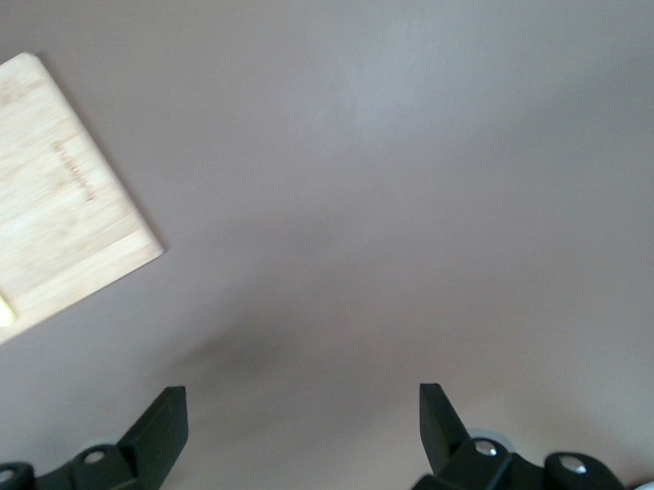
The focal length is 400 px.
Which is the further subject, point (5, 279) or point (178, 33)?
point (5, 279)

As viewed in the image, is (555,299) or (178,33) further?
(555,299)

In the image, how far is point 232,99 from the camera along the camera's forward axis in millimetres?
419

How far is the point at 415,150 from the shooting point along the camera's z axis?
1.434 ft

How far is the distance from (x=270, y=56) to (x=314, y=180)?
136 mm

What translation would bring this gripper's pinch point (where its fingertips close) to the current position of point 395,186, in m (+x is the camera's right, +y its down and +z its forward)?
(0.085, -0.128, 0.281)

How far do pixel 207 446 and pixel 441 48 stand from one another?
54.8 centimetres

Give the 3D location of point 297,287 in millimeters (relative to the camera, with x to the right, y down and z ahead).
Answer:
(-37, 48, 464)

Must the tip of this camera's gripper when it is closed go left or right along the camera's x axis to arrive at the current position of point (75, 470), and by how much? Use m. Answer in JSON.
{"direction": "left", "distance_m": 0.055}

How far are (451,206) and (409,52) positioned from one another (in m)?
0.17

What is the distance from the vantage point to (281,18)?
1.329 ft

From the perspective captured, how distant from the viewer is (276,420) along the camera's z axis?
1.634 ft

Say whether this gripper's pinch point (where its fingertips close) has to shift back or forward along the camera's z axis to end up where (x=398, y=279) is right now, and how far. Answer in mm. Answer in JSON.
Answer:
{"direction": "forward", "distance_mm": 303}

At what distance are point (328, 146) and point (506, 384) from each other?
370 millimetres

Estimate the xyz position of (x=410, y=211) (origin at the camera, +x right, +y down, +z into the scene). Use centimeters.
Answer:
(9.2, -4.0, 45.1)

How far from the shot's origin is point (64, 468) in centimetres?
10.2

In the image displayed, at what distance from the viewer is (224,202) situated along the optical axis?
441 millimetres

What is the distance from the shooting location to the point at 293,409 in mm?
496

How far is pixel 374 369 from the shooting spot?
48.9cm

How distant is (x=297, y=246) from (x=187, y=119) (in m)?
0.18

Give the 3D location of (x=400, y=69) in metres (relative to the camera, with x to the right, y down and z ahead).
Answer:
(0.075, -0.189, 0.419)

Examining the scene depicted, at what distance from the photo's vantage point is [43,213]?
16.74 inches

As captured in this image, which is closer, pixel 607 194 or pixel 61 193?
pixel 61 193

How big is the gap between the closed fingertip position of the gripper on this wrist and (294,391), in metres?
0.35

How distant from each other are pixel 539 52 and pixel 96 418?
0.67 m
